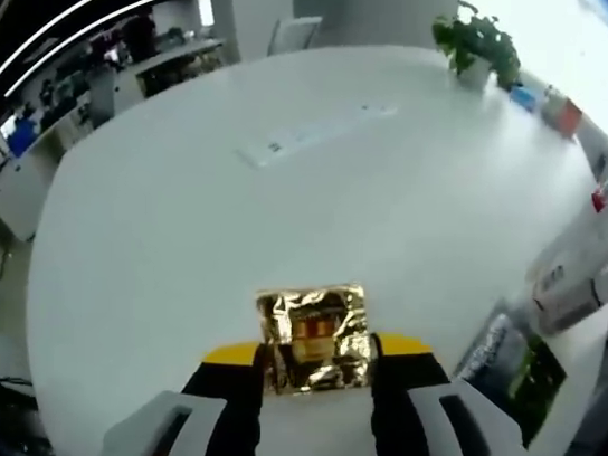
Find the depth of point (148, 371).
5.6 inches
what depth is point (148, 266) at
8.1 inches
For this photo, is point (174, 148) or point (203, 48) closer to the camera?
point (174, 148)
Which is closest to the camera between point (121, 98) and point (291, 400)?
point (291, 400)
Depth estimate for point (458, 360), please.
5.5 inches
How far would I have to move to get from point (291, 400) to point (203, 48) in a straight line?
93.8 inches
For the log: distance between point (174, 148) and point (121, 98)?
66.3 inches
